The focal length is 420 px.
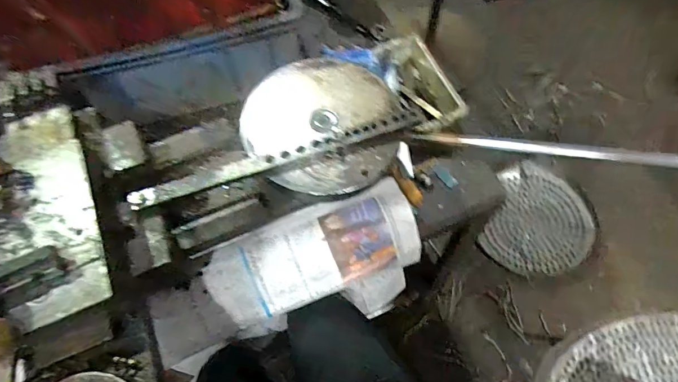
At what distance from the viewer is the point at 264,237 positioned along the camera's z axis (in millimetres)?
548

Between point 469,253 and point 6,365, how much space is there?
3.637ft

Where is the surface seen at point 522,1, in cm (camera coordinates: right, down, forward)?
(78.7, -80.6, 179.5)

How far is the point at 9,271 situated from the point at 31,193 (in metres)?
0.086

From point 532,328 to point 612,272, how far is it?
0.306 m

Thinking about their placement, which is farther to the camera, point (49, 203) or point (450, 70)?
point (450, 70)

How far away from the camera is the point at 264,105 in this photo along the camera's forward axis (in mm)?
514

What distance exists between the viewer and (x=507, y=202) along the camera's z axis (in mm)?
1357

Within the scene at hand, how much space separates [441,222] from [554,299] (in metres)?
0.856

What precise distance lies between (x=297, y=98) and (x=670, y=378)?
0.603 m

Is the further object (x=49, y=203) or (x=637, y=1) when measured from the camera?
(x=637, y=1)

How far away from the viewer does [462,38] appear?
186.7 centimetres

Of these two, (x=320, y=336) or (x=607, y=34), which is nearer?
(x=320, y=336)

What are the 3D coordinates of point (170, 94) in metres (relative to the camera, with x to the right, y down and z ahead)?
(-0.255, -0.145, 0.650)

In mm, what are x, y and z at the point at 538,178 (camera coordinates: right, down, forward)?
(656, -41, 1348)

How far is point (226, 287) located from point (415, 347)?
0.817 m

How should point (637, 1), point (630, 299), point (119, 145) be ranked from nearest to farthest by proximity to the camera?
point (119, 145), point (630, 299), point (637, 1)

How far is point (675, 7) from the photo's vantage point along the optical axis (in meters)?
1.603

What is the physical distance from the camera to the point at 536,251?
4.244 ft

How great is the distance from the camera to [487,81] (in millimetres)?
1933

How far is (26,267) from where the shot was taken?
0.358m

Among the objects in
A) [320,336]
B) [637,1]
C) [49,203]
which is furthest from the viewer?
[637,1]

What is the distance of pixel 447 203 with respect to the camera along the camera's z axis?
1.988 feet
